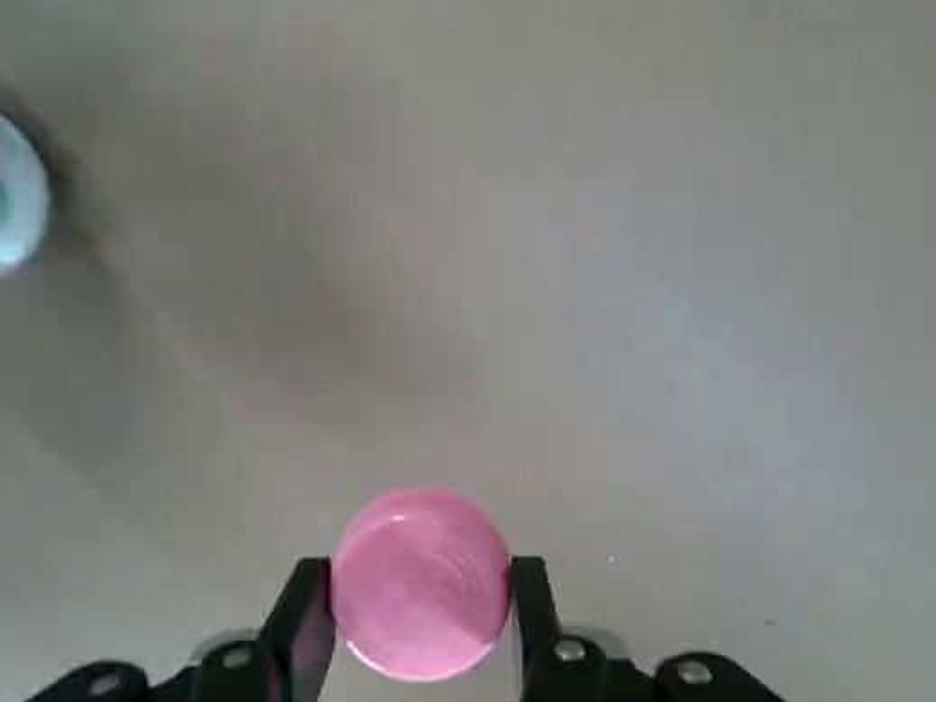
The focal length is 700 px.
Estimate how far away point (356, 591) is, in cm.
14.4
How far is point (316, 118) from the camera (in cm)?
25.5
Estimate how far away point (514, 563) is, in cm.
14.2
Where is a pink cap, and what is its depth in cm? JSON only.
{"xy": [422, 558], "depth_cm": 14.4}
